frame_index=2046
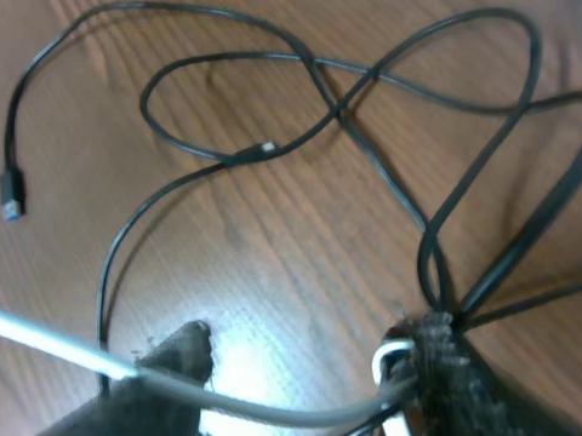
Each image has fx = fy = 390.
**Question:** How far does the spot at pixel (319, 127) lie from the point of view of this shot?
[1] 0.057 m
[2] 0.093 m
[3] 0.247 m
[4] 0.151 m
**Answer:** [3] 0.247 m

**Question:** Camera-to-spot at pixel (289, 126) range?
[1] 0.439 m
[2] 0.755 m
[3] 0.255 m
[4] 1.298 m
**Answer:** [3] 0.255 m

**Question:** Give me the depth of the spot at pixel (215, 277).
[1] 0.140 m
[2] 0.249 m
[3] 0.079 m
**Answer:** [2] 0.249 m

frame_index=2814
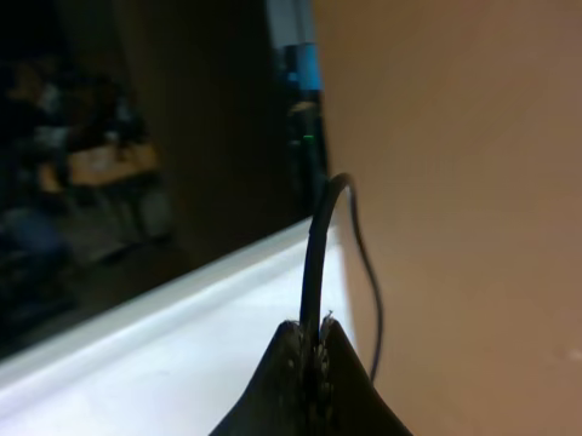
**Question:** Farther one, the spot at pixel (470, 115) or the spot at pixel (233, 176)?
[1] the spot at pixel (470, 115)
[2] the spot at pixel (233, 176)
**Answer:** [2] the spot at pixel (233, 176)

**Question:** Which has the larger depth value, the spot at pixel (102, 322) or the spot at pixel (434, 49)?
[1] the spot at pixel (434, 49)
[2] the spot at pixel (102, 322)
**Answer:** [2] the spot at pixel (102, 322)

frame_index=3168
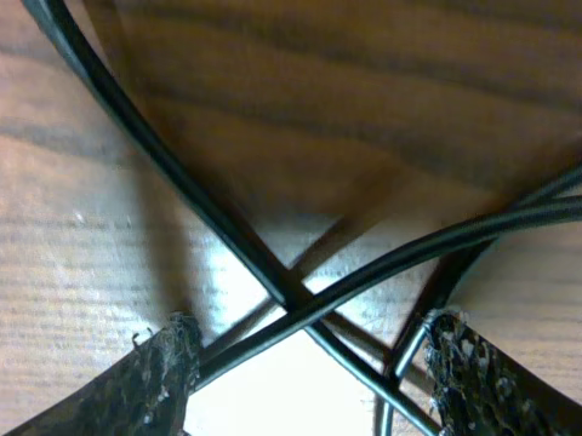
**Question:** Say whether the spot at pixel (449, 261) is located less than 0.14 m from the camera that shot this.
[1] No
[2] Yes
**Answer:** [2] Yes

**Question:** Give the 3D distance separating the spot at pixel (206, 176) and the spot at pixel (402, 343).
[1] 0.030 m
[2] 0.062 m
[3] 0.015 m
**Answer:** [2] 0.062 m

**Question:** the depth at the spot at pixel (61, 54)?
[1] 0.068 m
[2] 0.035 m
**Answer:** [1] 0.068 m

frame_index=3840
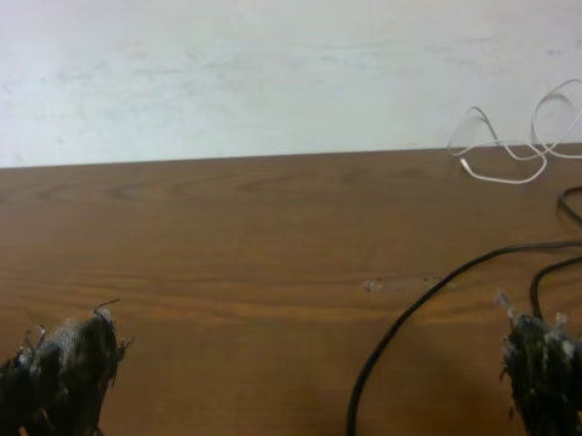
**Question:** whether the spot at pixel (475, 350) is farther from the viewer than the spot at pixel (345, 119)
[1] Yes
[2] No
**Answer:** [2] No

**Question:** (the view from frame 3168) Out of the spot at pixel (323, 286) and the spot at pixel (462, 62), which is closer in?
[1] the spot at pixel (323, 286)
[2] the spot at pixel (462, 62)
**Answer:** [2] the spot at pixel (462, 62)

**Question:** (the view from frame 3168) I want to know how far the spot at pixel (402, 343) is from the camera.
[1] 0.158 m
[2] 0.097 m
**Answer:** [2] 0.097 m

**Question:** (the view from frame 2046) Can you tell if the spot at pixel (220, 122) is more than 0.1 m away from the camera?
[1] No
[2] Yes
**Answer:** [2] Yes

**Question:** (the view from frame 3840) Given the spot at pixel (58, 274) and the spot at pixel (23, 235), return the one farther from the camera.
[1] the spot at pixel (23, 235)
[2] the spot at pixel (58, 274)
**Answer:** [1] the spot at pixel (23, 235)

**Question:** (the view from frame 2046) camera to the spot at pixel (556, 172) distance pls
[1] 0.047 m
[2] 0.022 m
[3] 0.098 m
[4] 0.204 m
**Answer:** [4] 0.204 m

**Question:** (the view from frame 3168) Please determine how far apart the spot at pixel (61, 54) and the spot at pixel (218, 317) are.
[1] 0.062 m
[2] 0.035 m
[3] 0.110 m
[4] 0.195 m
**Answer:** [1] 0.062 m

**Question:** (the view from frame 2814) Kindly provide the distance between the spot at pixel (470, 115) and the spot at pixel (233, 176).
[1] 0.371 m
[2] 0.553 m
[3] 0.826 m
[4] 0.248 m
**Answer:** [1] 0.371 m

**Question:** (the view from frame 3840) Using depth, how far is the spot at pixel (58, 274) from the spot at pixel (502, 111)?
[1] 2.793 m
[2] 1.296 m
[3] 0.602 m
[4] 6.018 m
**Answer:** [3] 0.602 m

